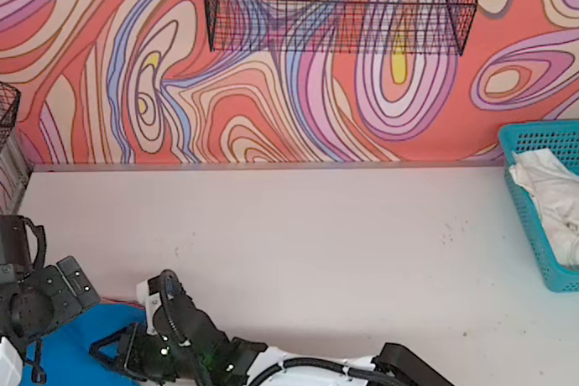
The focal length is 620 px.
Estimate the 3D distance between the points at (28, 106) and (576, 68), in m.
1.024
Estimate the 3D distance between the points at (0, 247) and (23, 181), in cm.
71.5
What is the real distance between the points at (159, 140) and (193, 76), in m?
0.172
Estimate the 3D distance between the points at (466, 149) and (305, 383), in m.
0.758
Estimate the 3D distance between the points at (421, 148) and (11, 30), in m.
0.792
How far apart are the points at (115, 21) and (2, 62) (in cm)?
21.9
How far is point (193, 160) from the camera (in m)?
1.276
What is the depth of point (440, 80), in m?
1.152
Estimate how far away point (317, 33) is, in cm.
107.7
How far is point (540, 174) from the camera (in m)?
1.196
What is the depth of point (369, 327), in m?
0.995
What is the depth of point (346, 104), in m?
1.184
